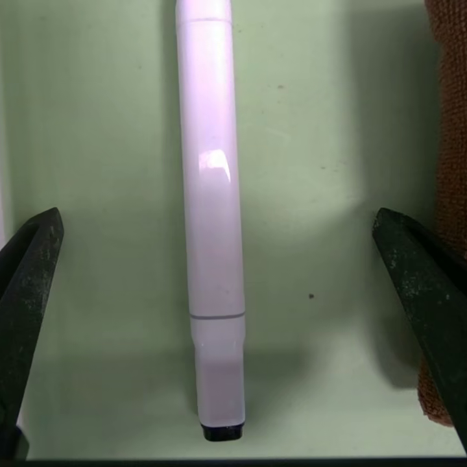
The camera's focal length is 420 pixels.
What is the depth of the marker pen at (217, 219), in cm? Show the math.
Actual span ≈ 1.5 cm
Edges: (185, 221), (240, 218)
Span in pixels = √((240 − 185)² + (221 − 218)²) = 55 px
Depth = focal length × actual span ÷ span in pixels = 420 × 1.5 ÷ 55 = 11.5 cm
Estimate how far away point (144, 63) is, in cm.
12.5
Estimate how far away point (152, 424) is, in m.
0.131
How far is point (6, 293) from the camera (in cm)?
8.6
